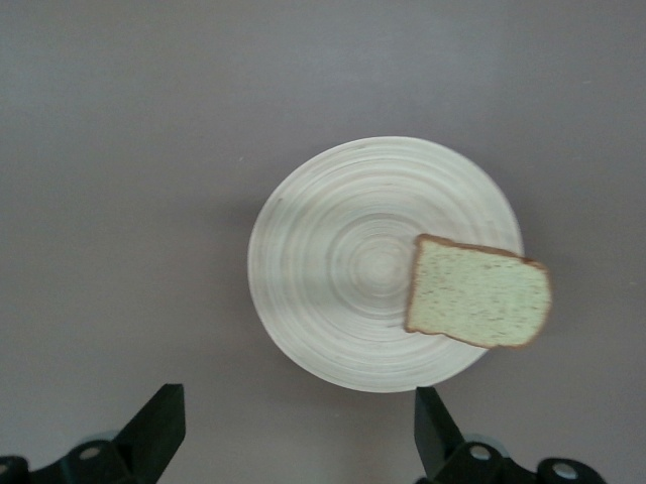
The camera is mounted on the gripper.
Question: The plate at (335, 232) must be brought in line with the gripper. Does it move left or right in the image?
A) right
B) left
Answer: B) left

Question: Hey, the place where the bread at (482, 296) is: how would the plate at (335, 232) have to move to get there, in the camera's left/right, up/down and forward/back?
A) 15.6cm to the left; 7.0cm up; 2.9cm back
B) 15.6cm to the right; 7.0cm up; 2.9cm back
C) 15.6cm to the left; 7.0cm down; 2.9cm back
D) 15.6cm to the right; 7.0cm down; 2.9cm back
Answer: D) 15.6cm to the right; 7.0cm down; 2.9cm back

